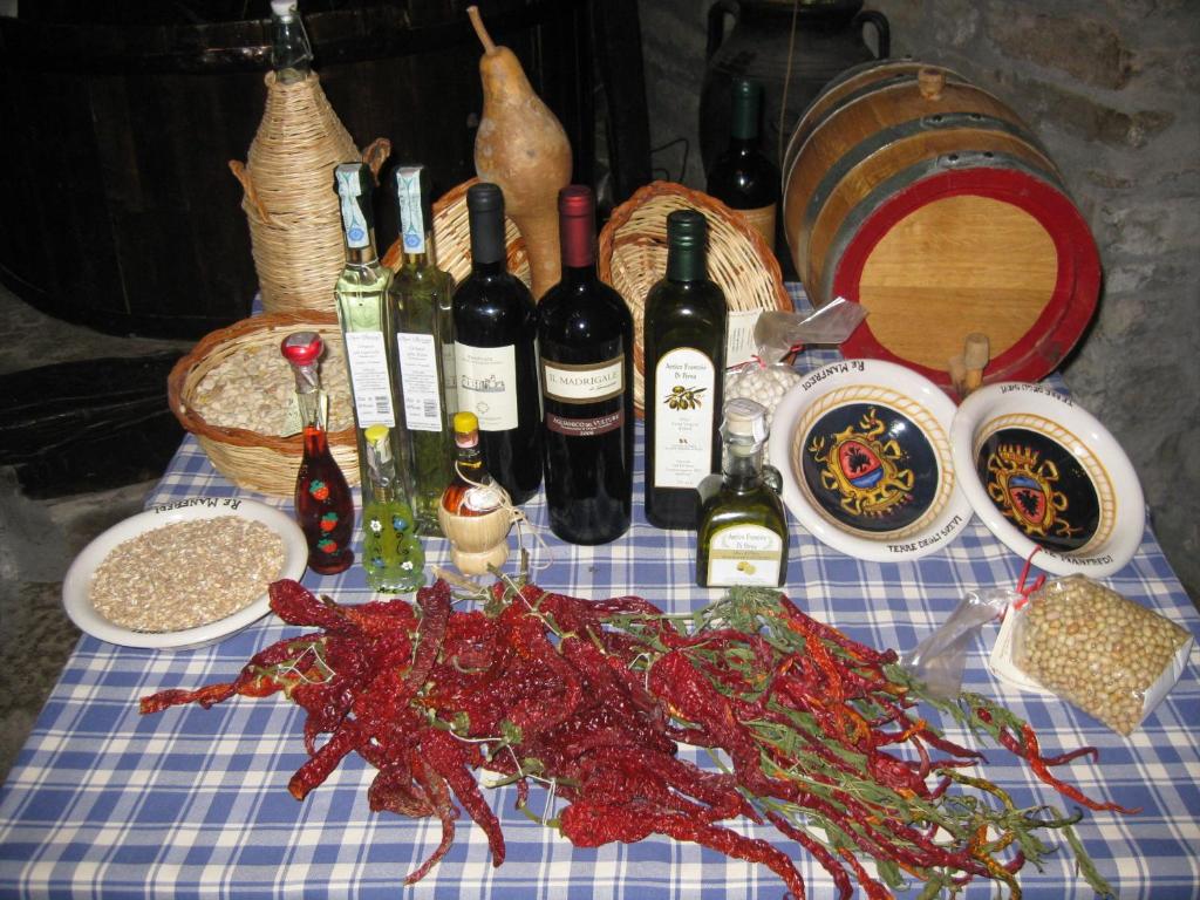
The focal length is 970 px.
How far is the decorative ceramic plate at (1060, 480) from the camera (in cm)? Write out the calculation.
Edge pixels: (965, 399), (1129, 562)
True size: about 30.0 cm
Size in the image = sqrt((1129 - 965)^2 + (562 - 399)^2) = 231 px
Depth = focal length * true size / size in the image = 970 * 30.0 / 231 = 126.0 cm
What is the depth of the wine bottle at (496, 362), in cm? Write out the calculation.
Edge pixels: (496, 184), (510, 498)
True size: about 38.6 cm
Size in the image = sqrt((510 - 496)^2 + (498 - 184)^2) = 314 px
Depth = focal length * true size / size in the image = 970 * 38.6 / 314 = 119.2 cm
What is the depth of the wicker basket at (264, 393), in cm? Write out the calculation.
Edge pixels: (168, 402), (352, 402)
True size: about 25.2 cm
Size in the image = 352 - 168 = 184 px
Depth = focal length * true size / size in the image = 970 * 25.2 / 184 = 132.8 cm
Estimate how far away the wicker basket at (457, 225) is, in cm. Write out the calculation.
Edge pixels: (382, 262), (528, 262)
True size: about 22.3 cm
Size in the image = 528 - 382 = 146 px
Depth = focal length * true size / size in the image = 970 * 22.3 / 146 = 148.2 cm
